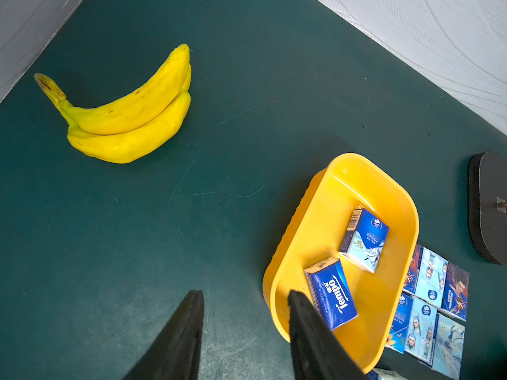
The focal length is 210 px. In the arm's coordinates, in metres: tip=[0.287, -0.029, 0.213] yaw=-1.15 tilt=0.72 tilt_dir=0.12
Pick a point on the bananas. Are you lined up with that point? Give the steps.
Bananas: at (130, 112)
Going straight down, the gripper lands at: (208, 258)
Error right in the image ≈ -0.096 m
Error up in the image ≈ 0.151 m
Image right, in the arm's axes = (cos(yaw), sin(yaw)) = (cos(-1.15), sin(-1.15)) = (0.408, -0.913)
Image up, in the arm's axes = (-sin(yaw), cos(yaw)) = (0.913, 0.408)
Move = error right × image right + error up × image up = -0.096 × (0.408, -0.913) + 0.151 × (0.913, 0.408) = (0.099, 0.149) m
Goal = tip + move = (0.287, -0.029) + (0.099, 0.149) = (0.386, 0.120) m
Distance to move = √(0.099² + 0.149²) = 0.179 m
Lined up (within 0.02 m)? 0.179 ≥ 0.02, so no
